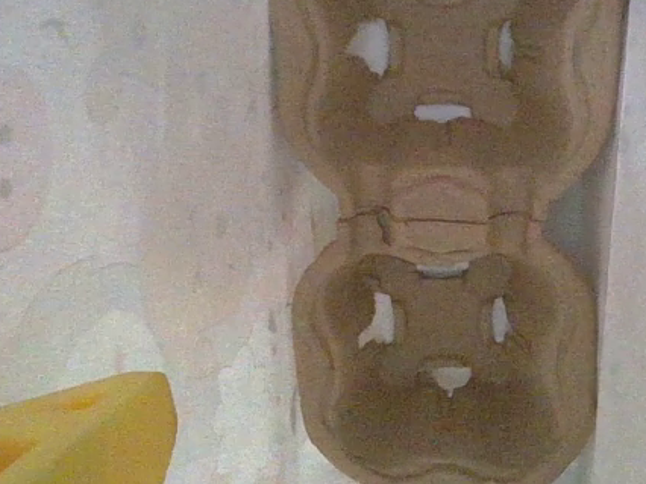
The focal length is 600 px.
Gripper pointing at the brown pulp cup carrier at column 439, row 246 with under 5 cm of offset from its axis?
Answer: yes
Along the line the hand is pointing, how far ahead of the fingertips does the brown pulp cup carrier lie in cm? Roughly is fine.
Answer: 11 cm
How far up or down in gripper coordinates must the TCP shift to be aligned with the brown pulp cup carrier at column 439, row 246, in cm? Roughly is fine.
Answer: down by 4 cm
